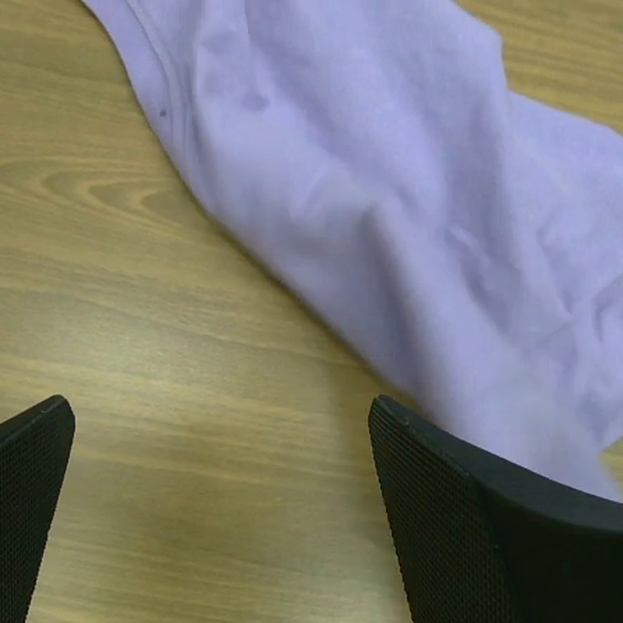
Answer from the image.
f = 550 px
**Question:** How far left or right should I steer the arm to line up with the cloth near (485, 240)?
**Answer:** right 12.3 cm

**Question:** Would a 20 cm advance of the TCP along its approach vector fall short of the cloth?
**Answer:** no

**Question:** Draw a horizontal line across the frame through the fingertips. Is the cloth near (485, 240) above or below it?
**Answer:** above

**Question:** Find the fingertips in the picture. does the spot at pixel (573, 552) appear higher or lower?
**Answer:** lower

